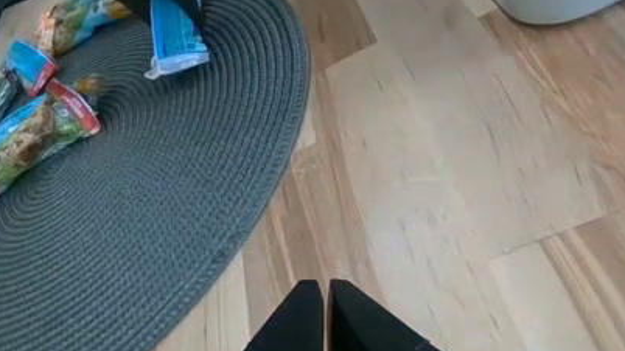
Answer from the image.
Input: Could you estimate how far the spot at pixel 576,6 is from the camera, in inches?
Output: 8.2 inches, roughly.
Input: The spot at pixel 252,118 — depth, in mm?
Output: 265 millimetres or so.
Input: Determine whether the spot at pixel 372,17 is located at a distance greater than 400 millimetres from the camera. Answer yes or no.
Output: No
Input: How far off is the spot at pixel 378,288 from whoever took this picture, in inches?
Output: About 7.1 inches.
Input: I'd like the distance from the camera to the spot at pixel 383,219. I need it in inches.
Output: 7.9 inches from the camera.
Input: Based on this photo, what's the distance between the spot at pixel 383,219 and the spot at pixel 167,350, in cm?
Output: Approximately 10.3 centimetres.
